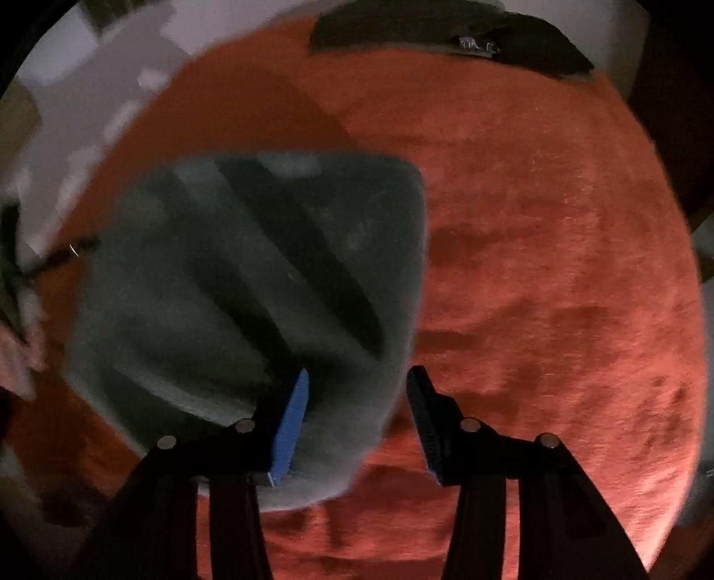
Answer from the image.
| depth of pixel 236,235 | 16.4 centimeters |
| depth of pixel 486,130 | 23.7 centimeters |
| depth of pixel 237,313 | 14.8 centimeters |
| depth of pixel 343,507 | 14.7 centimeters |
